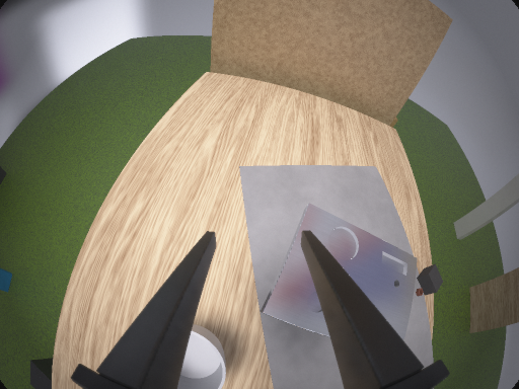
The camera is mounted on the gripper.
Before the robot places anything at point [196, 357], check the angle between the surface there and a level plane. about 0°
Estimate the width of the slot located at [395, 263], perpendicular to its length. about 2.0 centimeters
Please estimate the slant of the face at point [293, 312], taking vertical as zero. about 90°
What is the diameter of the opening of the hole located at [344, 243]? about 4.8 centimeters
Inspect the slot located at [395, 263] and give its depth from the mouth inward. about 0.9 centimeters
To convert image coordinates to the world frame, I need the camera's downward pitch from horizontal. about 57°
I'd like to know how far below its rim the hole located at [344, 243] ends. about 0.6 centimeters
